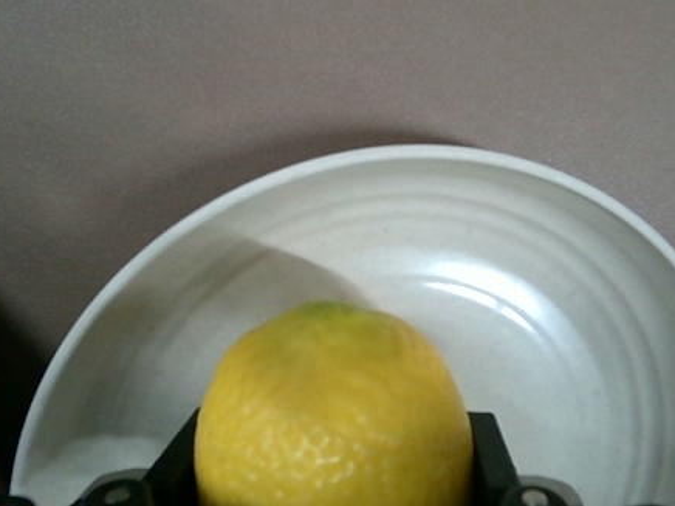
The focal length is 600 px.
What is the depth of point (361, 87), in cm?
15.5
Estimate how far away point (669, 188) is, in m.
0.172
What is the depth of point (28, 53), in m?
0.142
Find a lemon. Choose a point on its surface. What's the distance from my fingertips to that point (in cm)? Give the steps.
Where the fingertips would meet: pixel (344, 454), depth ≈ 16.4 cm
Lemon: pixel (335, 446), depth ≈ 10.9 cm
Ahead = object depth - fingertip depth = 10.9 - 16.4 = -5.5 cm
Right of the fingertips ≈ 0.2 cm
Down from the fingertips ≈ -2.3 cm
Distance = √(ahead² + right² + down²) = √((-5.5)² + 0.2² + (-2.3)²) = 6.0 cm
